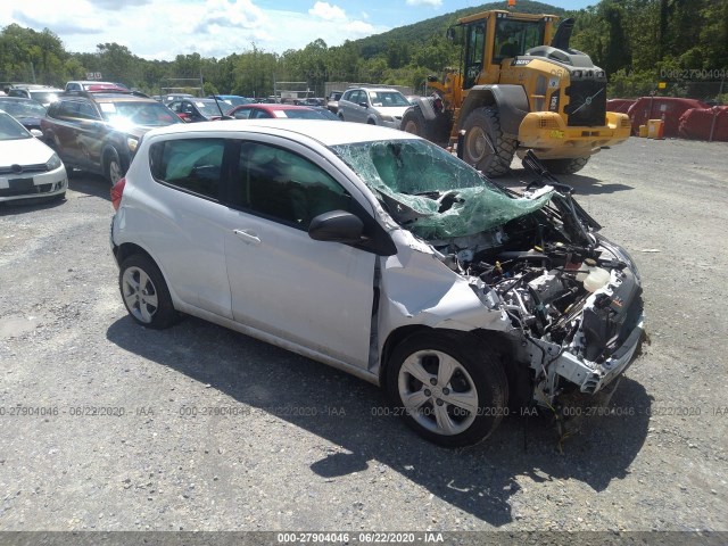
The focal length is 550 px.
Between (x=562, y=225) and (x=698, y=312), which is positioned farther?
(x=698, y=312)

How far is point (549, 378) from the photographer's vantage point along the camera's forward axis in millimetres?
2906

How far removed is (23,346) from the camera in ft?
14.5

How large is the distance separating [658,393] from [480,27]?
956cm

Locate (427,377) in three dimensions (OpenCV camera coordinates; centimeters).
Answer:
(35, 58, 308)

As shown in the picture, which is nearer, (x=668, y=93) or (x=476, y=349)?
(x=476, y=349)

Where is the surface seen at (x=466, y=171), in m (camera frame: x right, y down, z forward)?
(0.82, -0.81, 4.38)

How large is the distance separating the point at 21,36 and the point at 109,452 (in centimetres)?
8488

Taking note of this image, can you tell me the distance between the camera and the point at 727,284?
558 cm

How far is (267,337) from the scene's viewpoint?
3779 mm

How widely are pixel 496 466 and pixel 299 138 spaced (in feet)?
7.62

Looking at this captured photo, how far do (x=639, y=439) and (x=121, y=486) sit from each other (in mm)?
2929

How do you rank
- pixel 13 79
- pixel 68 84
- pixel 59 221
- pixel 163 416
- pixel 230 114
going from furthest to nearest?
pixel 13 79 → pixel 68 84 → pixel 230 114 → pixel 59 221 → pixel 163 416

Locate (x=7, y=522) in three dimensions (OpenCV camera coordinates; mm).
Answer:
(-1720, 1204, 2662)

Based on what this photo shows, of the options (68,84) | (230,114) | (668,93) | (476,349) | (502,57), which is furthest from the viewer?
(668,93)

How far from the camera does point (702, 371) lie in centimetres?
399

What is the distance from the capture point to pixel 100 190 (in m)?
10.4

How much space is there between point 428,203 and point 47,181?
7.69 metres

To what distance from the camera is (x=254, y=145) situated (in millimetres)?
3760

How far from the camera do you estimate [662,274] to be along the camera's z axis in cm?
585

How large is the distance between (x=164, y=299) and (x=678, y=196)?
9180 mm

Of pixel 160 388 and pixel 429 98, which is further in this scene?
pixel 429 98

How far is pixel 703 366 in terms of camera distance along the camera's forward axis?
405 cm
